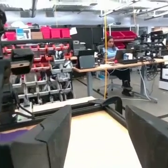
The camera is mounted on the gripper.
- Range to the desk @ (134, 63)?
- Somewhere near 248.7 centimetres.
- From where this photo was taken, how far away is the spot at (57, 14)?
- Roughly 475.2 centimetres from the viewpoint.
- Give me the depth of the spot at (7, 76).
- About 24.5 centimetres.
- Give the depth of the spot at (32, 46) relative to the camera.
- 200.4 centimetres.
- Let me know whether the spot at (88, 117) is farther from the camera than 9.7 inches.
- Yes.
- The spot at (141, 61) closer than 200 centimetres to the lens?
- No.
